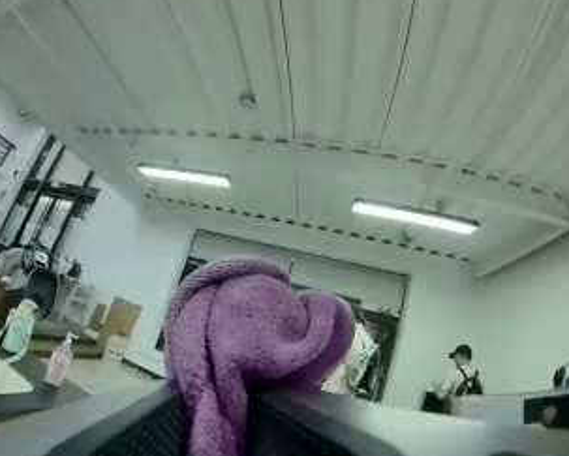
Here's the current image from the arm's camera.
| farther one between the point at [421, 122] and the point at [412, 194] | The point at [412, 194] |
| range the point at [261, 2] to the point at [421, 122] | 139 centimeters |
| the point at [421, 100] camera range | 190 centimeters |
